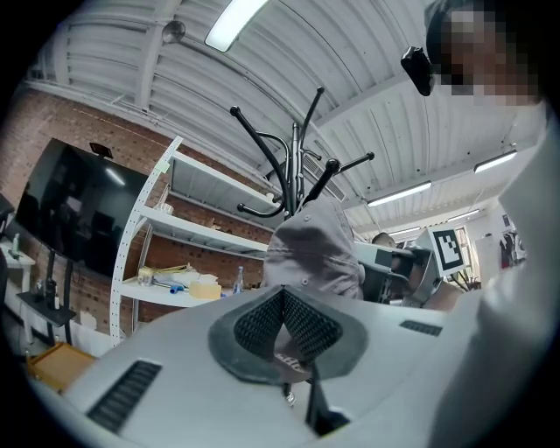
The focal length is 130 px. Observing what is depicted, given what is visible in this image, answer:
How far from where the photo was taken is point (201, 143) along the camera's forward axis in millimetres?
1350

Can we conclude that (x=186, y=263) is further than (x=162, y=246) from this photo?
Yes

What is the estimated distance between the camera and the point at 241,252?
57.32 inches

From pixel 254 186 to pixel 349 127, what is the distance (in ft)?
5.125

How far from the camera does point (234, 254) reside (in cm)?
142.9

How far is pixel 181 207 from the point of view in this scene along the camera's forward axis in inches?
46.25

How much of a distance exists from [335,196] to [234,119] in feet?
6.468

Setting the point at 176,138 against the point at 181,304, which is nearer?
the point at 181,304

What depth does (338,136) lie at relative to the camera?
1503mm

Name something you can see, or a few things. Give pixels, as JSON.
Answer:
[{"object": "cap", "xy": [311, 258]}]

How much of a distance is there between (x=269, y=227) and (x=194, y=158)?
1357 mm

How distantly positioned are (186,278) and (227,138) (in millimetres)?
1815

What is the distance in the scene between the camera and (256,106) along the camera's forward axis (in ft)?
4.029

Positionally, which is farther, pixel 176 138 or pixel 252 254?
pixel 252 254

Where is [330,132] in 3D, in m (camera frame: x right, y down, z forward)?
(0.651, -1.176, 1.476)

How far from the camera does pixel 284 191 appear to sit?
275mm

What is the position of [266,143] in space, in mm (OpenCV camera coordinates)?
(-202, -1133, 1718)

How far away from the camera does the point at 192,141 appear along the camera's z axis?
1.303 meters
